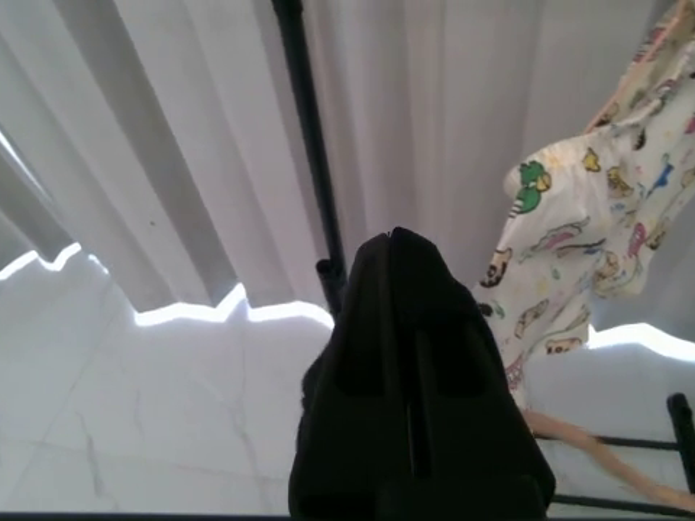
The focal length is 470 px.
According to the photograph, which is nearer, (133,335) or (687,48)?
(687,48)

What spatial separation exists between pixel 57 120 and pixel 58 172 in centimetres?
17.1

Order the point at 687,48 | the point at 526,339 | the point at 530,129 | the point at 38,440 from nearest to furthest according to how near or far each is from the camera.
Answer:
the point at 687,48, the point at 526,339, the point at 530,129, the point at 38,440

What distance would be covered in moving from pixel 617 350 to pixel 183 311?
125.8 cm

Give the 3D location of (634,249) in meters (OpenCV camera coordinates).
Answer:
(0.377, -0.015, 0.618)

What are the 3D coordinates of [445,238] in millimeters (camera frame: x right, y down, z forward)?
(244, -58, 1195)

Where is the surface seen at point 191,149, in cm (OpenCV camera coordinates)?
(-36.4, -25.9, 110.0)

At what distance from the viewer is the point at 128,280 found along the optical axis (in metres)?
1.45

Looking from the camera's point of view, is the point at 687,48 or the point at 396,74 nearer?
the point at 687,48

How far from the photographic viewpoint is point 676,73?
38.1 cm

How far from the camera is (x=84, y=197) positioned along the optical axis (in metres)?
1.30

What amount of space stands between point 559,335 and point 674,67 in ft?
1.15

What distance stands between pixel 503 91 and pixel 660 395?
0.86 meters

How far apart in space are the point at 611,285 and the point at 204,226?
1.08 m

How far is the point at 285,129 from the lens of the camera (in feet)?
3.44

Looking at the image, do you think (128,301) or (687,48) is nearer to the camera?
(687,48)

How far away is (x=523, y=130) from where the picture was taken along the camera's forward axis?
92.7 cm

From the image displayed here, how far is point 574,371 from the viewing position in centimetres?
122.8

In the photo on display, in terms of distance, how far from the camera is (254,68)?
0.94 m

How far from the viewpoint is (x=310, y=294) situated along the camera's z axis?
58.28 inches

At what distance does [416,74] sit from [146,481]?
3.820 ft

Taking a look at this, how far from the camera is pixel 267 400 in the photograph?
129.7cm

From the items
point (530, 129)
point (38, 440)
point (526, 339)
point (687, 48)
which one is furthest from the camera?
point (38, 440)
